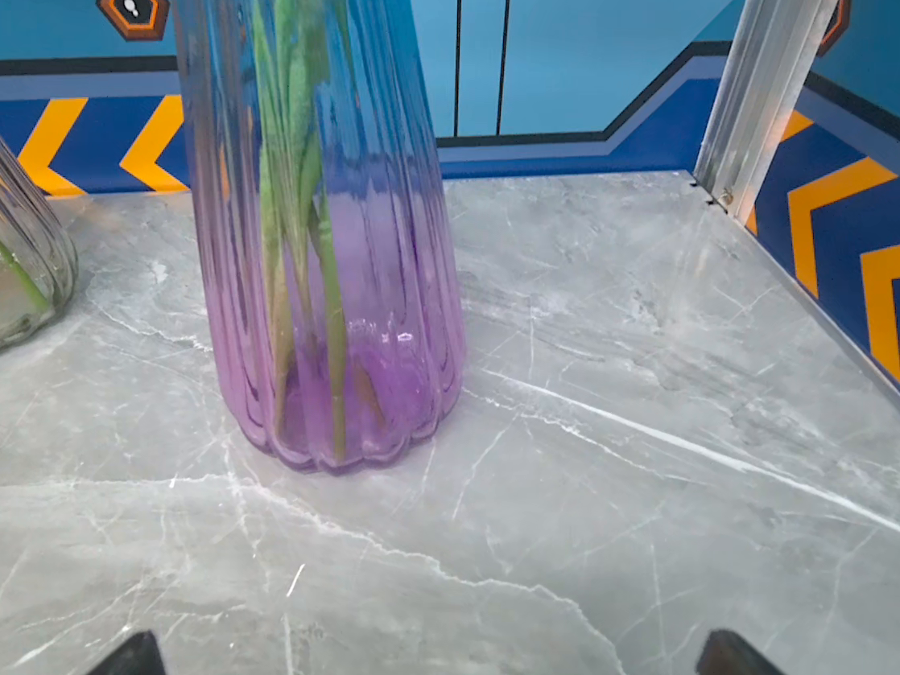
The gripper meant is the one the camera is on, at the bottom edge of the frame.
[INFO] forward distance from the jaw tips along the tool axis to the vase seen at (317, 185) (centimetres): 11.6
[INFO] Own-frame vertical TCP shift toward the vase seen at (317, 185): up
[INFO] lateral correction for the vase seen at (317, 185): left
